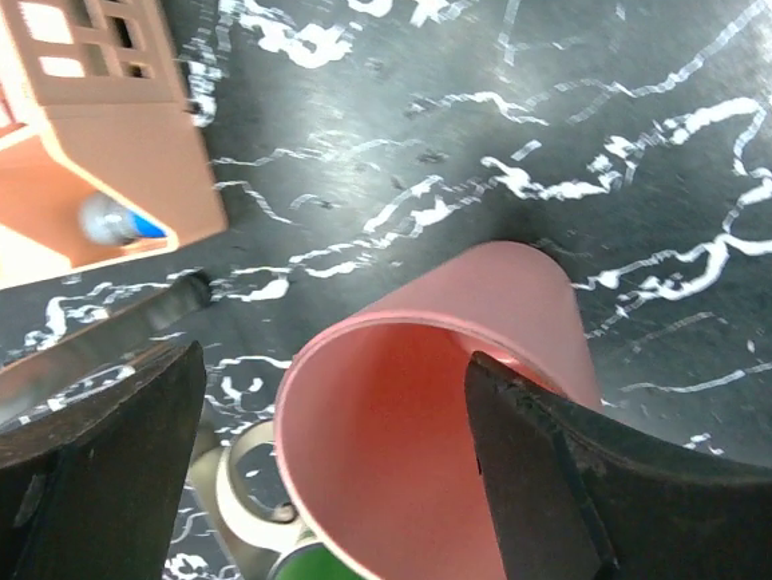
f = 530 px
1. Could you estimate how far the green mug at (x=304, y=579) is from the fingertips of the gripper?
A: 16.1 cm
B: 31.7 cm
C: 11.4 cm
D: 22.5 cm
C
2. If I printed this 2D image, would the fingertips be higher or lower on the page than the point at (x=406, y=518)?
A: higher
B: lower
A
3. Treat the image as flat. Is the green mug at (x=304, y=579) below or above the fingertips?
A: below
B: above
A
